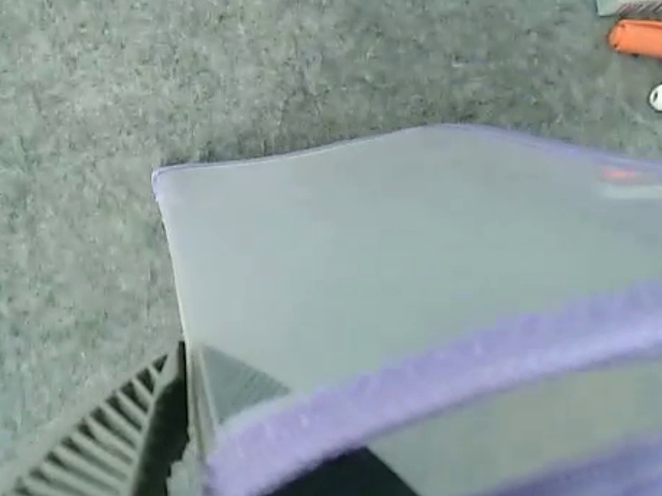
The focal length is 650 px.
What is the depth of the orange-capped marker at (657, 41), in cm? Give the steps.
Real span: about 1.5 cm
Edges: (655, 56), (660, 22)
Apparent span = sqrt((660 - 655)^2 + (56 - 22)^2) = 34 px
Distance = focal length * real span / apparent span = 650 * 1.5 / 34 = 28.7 cm
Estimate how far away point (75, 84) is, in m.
0.291
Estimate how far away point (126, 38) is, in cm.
29.3
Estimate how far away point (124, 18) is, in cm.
29.4
